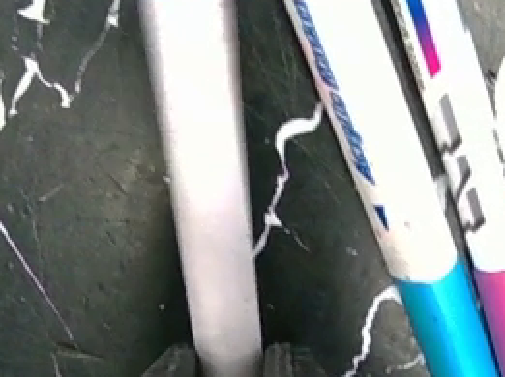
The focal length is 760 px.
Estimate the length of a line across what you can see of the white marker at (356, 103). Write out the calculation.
True size: about 1.2 cm
Edge pixels: (330, 114), (399, 87)
Apparent size = sqrt((399 - 330)^2 + (114 - 87)^2) = 74 px
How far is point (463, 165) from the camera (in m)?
0.127
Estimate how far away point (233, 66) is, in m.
0.123
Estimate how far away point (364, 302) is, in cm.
14.7
